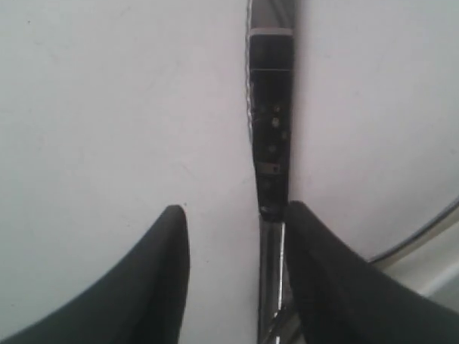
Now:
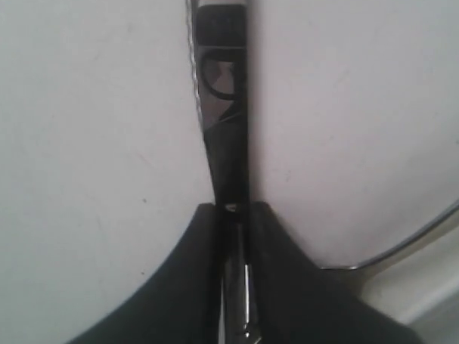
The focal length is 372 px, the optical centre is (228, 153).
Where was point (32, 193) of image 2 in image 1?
[80, 212]
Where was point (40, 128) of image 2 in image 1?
[89, 157]
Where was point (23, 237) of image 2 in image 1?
[70, 250]
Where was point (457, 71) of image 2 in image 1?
[429, 104]
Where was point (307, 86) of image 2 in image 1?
[307, 118]
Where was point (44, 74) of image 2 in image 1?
[94, 113]
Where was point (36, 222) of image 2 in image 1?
[82, 237]
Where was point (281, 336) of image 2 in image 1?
on the gripper
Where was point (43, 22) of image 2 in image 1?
[94, 72]
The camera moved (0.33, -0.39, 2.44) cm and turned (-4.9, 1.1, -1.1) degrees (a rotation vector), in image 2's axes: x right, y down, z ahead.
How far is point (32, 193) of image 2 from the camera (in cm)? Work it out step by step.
In image 1: (80, 212)
Lens distortion: small
Corrected for the turn = (80, 212) rotated by (4.9, -1.1, 1.1) degrees = (72, 177)
Shift in x = 72 - 32 = 40 px
Pixels from centre = 72 - 228 = -156 px
Depth = (focal length · move right - pixels from centre · move ahead) / shift = (372 · 0.33 - (-156) · 2.44) / 40 = (122.76 - (-380.64)) / 40 = 503.4 / 40 = 12.6 cm
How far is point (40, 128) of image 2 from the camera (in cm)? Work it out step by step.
In image 1: (89, 157)
Lens distortion: small
Corrected for the turn = (89, 157) rotated by (4.9, -1.1, 1.1) degrees = (81, 122)
Shift in x = 81 - 40 = 41 px
Pixels from centre = 81 - 228 = -147 px
Depth = (focal length · move right - pixels from centre · move ahead) / shift = (372 · 0.33 - (-147) · 2.44) / 41 = (122.76 - (-358.68)) / 41 = 481.44 / 41 = 11.7 cm
